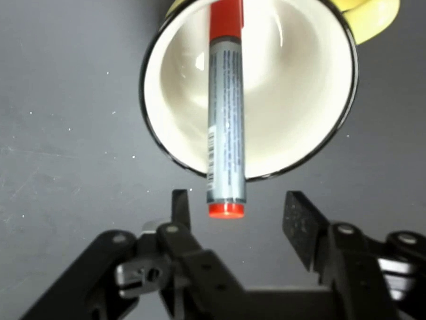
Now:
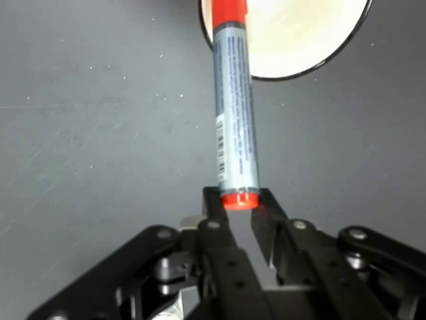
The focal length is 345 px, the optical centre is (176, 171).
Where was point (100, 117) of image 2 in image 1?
[38, 166]
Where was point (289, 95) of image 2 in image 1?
hidden
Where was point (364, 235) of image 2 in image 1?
on the gripper
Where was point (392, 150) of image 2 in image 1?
hidden
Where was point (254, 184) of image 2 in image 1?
moved
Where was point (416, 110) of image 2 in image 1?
[386, 207]
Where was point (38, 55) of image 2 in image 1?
out of view
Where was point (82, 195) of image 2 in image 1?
[11, 244]
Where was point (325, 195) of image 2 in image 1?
[281, 276]
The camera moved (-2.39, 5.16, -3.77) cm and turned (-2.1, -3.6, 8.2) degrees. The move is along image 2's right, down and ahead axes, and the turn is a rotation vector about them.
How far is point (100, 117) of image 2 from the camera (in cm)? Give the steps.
Same point in image 1: (38, 166)
Lens distortion: small
Corrected for the turn = (38, 166) rotated by (2.1, 3.6, -8.2) degrees = (62, 171)
Shift in y = 171 − 117 = 54 px
Pixels from centre = 171 − 171 = 0 px
Depth = (focal length × move down − pixels from centre × move ahead) ÷ shift = (345 × 5.16 − 0 × (-3.77)) ÷ 54 = (1780.2 − 0) ÷ 54 = 1780.2 ÷ 54 = 33.0 cm
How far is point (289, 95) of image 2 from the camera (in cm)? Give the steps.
Same point in image 1: hidden, so can't triangulate
Depth by eye ≈ 32.2 cm
